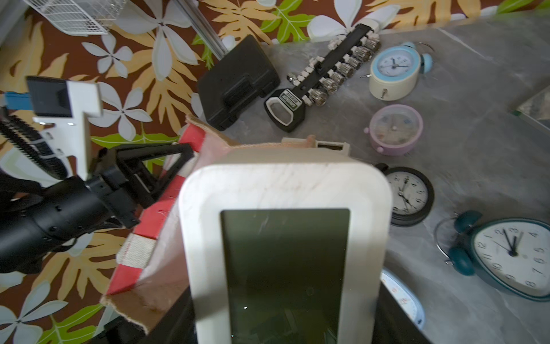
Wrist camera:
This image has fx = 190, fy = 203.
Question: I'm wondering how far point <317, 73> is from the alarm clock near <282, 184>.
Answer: ~49.5 centimetres.

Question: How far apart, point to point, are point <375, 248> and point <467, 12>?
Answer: ~59.5 centimetres.

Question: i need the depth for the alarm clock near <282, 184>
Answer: ~6.1 centimetres.

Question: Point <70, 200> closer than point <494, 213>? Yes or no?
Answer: Yes.

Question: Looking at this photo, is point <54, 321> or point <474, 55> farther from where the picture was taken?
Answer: Point <54, 321>.

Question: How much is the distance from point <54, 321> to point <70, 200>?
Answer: ~55.1 centimetres.

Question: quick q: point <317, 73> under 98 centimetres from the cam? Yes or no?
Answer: Yes.

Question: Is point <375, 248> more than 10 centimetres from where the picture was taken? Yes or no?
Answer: No.

